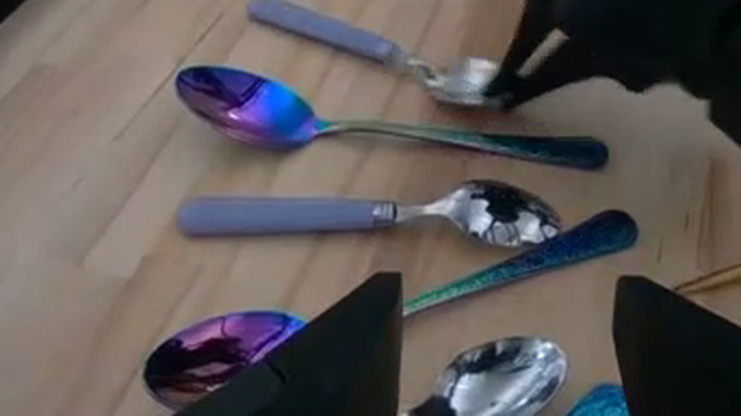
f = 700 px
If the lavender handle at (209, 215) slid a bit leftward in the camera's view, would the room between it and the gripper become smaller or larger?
Larger.
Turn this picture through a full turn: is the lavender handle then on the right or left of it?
Left.
